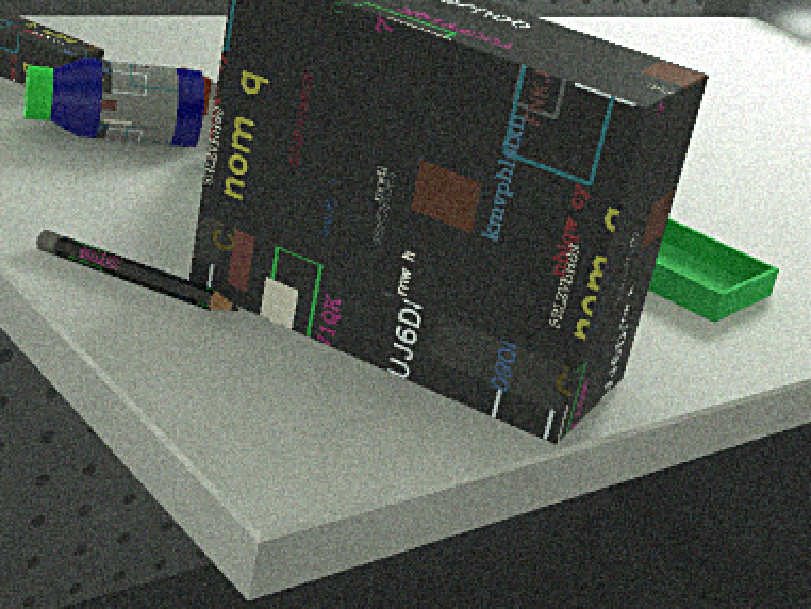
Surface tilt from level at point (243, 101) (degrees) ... 90
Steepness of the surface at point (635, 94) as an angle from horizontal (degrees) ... 2
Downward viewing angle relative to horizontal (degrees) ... 26
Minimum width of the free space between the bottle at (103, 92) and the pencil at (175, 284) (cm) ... 13.2
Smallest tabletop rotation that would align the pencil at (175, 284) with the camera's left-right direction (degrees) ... 22
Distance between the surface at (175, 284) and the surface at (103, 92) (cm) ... 18.5
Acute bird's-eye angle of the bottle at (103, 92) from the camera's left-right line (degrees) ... 15
